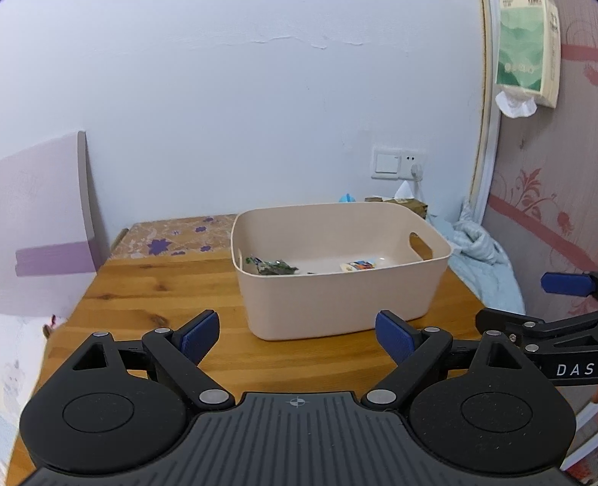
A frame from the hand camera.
[request] Tell me the distance from the camera to the surface at 313,316. Use m. Number only.
[reply] 0.339
[request] Tell me the distance from the camera to the surface at 533,247. Use m. Number only.
[reply] 0.609
[request] Tell me the distance from the camera to the surface at 270,155. Use m. Number only.
[reply] 0.702
[request] Tell me the distance from the camera to the surface at 319,376. Use m. Number only.
[reply] 0.317
[request] Tell me the distance from the camera to the surface at 478,99. Use m. Number only.
[reply] 0.691
[request] Tell me the distance from the camera to the surface at 292,345. Use m. Number only.
[reply] 0.363
